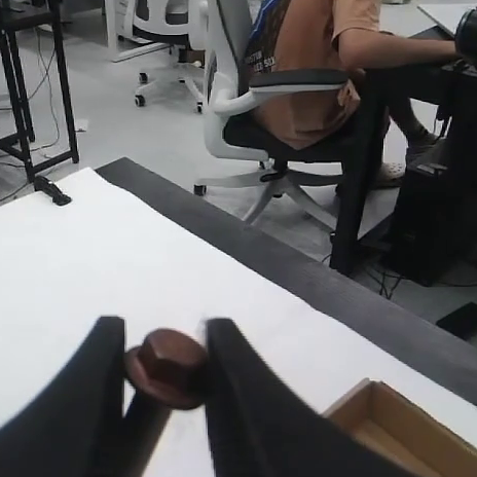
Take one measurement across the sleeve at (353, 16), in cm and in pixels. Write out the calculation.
True size ≈ 10.7 cm
Opposite edges: (333, 16), (378, 16)
Apparent size = 378 - 333 = 45 px
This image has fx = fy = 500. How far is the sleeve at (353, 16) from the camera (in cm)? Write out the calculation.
Distance from the camera = focal length · true size / apparent size = 500 · 10.7 / 45 = 118.9 cm
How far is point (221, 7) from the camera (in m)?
1.449
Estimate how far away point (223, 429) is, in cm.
9.4
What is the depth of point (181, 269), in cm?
59.9
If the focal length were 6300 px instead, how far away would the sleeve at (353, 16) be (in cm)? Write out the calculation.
Distance from the camera = focal length · true size / apparent size = 6300 · 10.7 / 45 = 1498.0 cm
